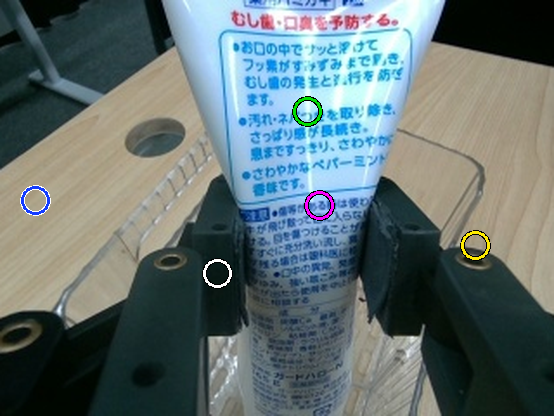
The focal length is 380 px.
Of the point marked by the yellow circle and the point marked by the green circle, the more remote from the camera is the point marked by the yellow circle.
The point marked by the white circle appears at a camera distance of 8.0cm.
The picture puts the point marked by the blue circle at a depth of 26.7cm.
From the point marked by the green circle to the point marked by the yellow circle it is 19.5cm.
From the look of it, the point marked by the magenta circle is 8.8cm from the camera.
